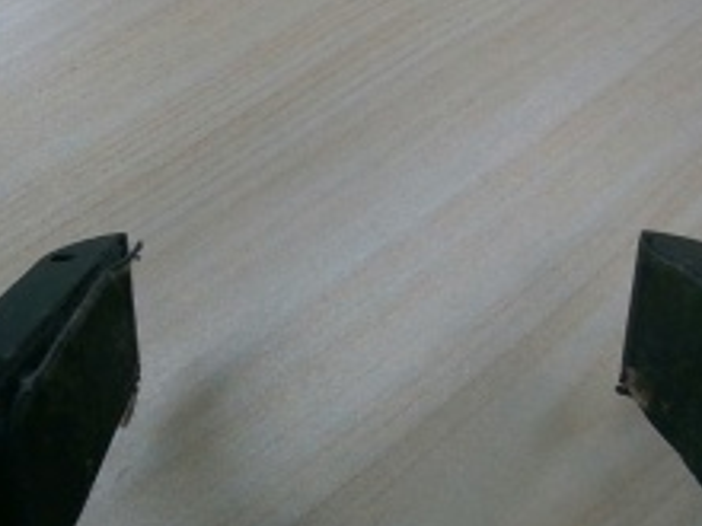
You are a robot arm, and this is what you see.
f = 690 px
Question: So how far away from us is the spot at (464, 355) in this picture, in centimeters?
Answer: Estimated at 12.0 centimeters.

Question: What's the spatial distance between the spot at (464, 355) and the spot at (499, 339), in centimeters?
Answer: They're about 0.7 centimeters apart.

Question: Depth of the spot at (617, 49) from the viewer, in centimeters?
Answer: Roughly 14.9 centimeters.

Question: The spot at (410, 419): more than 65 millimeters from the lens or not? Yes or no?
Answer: yes

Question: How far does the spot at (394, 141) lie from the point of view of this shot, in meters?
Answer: It's 0.138 meters away.

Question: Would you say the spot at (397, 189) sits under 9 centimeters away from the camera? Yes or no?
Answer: no

